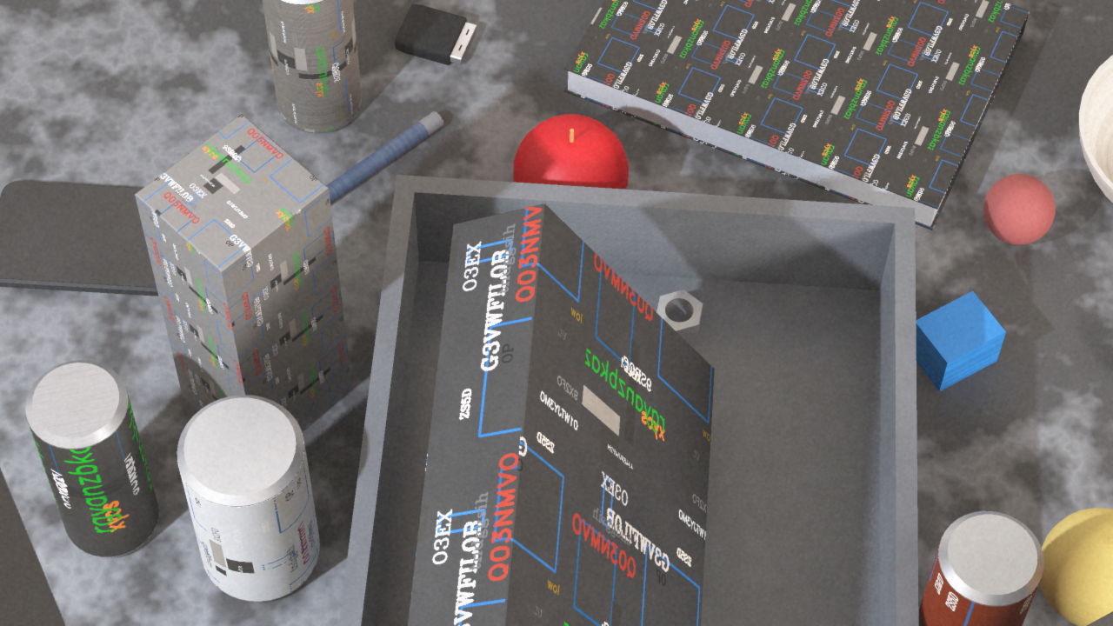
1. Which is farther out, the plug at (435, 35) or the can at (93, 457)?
plug
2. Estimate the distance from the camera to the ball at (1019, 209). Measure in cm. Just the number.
146
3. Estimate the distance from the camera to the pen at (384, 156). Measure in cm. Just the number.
151
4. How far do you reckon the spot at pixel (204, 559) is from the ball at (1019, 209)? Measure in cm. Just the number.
52
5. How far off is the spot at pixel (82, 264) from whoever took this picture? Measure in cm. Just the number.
147
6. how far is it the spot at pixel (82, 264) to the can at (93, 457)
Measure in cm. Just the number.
22
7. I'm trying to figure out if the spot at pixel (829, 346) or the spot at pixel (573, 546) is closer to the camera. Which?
spot at pixel (573, 546)
